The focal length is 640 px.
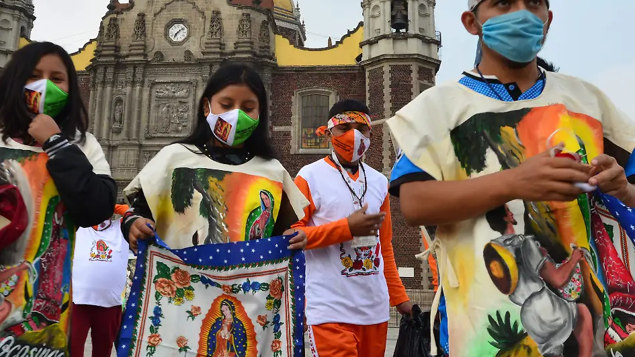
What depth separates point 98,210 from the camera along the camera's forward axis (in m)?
2.25

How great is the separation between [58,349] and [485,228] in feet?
4.85

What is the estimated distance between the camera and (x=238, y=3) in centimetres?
2686

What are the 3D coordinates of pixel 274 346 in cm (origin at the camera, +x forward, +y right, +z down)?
(273, -19, 68)

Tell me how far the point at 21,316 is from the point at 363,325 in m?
1.76

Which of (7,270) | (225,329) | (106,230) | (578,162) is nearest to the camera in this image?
(578,162)

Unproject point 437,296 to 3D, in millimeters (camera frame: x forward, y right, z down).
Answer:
(1995, 345, 341)

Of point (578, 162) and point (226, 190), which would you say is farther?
point (226, 190)

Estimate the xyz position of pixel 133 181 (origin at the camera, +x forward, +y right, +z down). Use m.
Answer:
(2.80, -0.83, 0.01)

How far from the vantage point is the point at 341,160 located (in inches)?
150

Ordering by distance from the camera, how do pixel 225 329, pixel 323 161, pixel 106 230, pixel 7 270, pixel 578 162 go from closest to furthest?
pixel 578 162
pixel 7 270
pixel 225 329
pixel 323 161
pixel 106 230

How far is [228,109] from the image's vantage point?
9.75ft

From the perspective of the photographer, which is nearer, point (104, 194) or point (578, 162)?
point (578, 162)

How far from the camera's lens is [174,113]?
25.5m

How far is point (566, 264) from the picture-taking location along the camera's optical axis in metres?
1.71

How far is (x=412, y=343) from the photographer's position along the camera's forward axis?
3.25 m

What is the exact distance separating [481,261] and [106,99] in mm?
26040

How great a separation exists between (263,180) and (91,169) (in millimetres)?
889

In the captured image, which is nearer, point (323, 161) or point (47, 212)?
point (47, 212)

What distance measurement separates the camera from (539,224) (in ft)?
5.67

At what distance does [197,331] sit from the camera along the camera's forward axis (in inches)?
103

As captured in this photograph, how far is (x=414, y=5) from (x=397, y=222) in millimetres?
8758

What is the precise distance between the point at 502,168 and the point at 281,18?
113 feet
